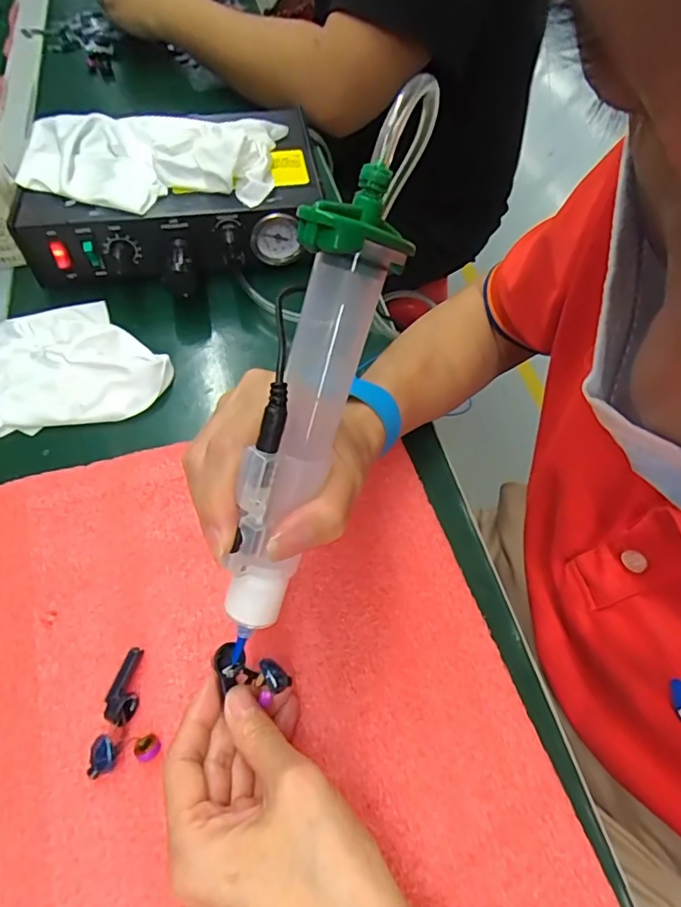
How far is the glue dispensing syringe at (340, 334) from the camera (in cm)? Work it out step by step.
Edges: (392, 103), (273, 624)
Actual size ≈ 19.3 cm
Size in the image = √((392 - 273)² + (624 - 103)²) = 534 px
Focal length ≈ 540 px
Distance from the camera = focal length · actual size / size in the image = 540 · 19.3 / 534 = 19.5 cm
